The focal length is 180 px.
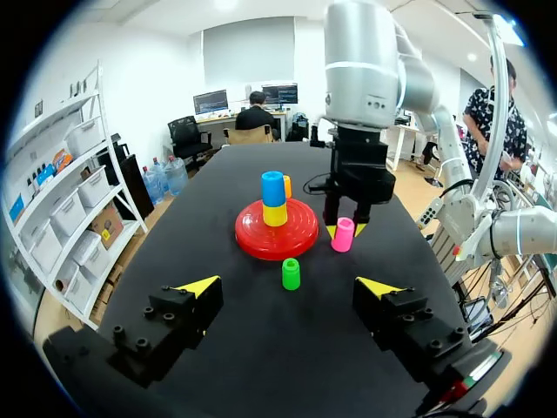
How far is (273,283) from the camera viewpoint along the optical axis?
280mm

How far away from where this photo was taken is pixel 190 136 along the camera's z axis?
2237mm

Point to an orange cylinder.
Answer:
(287, 185)

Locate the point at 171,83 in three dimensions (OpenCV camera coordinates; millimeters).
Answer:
(-1788, -1999, 1863)

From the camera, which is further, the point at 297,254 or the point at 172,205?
the point at 172,205

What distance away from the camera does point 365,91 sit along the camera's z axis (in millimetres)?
154

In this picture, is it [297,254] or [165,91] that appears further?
[165,91]

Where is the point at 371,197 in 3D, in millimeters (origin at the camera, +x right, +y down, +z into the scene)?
(95, -18, 192)

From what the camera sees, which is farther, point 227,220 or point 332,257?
point 227,220

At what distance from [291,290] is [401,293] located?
0.732 feet

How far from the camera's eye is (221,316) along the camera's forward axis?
9.03 inches

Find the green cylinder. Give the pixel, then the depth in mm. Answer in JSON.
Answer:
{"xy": [291, 274], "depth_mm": 248}

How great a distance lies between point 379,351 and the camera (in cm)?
17.3

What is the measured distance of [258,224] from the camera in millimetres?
364

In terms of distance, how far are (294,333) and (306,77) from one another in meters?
3.425

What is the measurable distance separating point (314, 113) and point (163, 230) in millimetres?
3206

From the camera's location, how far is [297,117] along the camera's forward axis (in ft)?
9.059

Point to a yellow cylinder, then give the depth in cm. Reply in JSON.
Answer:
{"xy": [274, 214], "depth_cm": 34.3}

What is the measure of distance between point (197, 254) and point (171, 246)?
8.1 centimetres

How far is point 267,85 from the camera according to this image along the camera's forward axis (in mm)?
2539
